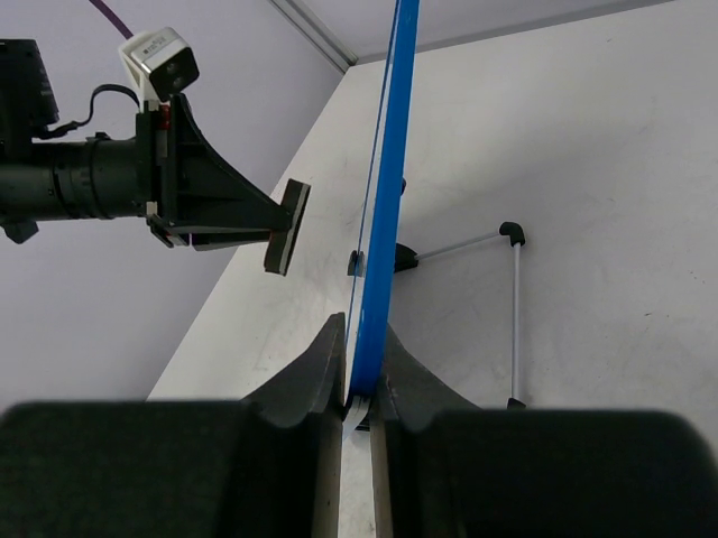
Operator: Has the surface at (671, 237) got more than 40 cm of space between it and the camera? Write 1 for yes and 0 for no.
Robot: 0
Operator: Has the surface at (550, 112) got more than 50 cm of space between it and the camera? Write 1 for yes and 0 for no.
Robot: 0
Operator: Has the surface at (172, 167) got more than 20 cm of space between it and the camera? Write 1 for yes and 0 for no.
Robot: 1
